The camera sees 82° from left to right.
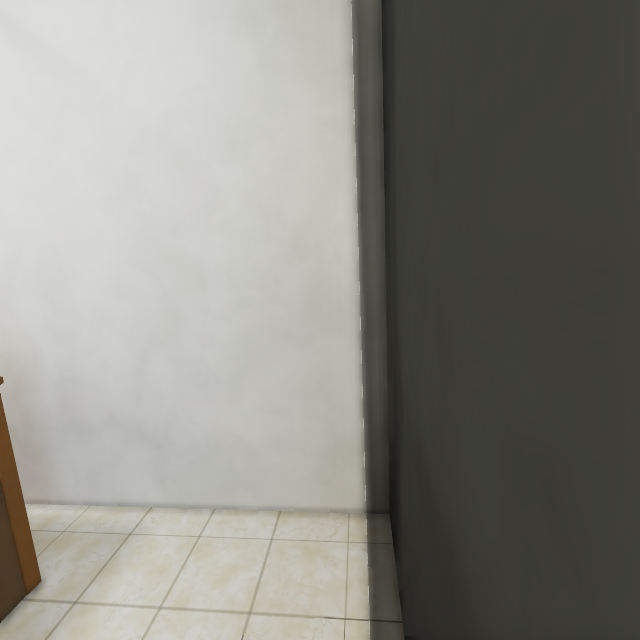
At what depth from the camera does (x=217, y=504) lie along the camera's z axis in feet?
5.365

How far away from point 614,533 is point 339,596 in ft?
4.368

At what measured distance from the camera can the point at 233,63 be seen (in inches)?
50.75

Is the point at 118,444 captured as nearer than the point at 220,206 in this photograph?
No

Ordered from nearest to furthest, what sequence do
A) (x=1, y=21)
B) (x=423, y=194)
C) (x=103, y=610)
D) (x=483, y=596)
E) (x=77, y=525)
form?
(x=483, y=596)
(x=423, y=194)
(x=103, y=610)
(x=1, y=21)
(x=77, y=525)

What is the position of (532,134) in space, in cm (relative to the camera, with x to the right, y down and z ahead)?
(12.0, -10.5, 20.7)

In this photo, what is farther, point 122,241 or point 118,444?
point 118,444

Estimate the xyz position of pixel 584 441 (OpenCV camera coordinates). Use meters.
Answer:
(0.121, 0.055, 0.167)

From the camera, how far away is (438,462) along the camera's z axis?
1.632 ft

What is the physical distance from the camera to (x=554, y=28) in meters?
0.182

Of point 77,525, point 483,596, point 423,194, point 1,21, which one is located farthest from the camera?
point 77,525

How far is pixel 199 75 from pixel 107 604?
1.836 metres

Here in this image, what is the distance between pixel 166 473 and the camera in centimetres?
163.2

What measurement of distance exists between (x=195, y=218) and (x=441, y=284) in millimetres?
1195

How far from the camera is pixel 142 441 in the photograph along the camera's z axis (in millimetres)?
1614

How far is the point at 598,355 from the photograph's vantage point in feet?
0.510

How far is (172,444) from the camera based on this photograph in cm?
160.1

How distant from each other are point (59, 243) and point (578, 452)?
5.897 ft

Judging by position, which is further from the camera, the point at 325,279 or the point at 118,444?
the point at 118,444

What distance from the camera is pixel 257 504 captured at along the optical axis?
161.4 cm

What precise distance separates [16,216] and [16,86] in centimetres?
48.0

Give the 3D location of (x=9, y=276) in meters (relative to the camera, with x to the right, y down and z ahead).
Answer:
(-1.298, -0.182, 1.531)

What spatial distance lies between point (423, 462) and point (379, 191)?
0.991m
